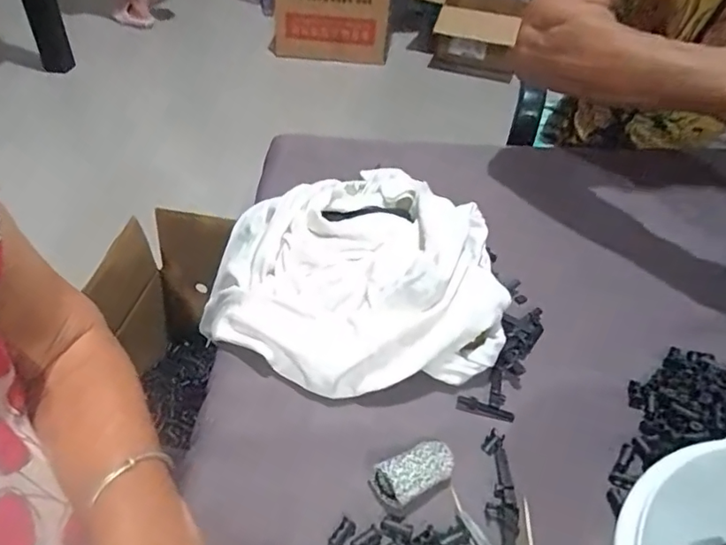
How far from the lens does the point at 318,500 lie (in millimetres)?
302

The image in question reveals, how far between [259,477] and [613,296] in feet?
0.944

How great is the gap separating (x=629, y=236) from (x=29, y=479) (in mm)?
473

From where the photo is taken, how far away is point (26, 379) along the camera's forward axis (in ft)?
0.959

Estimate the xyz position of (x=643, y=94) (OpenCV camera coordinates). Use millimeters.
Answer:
(205, -131, 420)

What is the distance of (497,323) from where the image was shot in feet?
1.204

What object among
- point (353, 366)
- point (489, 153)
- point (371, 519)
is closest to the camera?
point (371, 519)

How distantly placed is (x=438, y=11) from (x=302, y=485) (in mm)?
1926

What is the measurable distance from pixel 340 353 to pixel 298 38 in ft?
6.261

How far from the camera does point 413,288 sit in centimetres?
35.5

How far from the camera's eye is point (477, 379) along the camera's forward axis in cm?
36.2

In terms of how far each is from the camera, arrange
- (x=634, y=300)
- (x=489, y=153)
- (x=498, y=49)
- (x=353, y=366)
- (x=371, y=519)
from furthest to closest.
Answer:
(x=498, y=49)
(x=489, y=153)
(x=634, y=300)
(x=353, y=366)
(x=371, y=519)

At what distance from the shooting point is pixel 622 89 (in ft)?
1.410

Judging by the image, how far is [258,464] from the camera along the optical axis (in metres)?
0.317

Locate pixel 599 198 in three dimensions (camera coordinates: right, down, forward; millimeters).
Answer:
(218, -68, 524)

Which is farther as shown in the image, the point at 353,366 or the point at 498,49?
the point at 498,49

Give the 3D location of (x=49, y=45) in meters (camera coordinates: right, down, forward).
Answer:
(-0.983, -0.711, 1.636)

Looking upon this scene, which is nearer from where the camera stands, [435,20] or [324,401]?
[324,401]

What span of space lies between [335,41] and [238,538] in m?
1.869

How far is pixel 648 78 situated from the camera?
1.336 ft

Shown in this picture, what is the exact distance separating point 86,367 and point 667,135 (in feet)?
1.944

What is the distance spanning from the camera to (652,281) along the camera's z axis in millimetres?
430

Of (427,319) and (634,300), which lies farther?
(634,300)
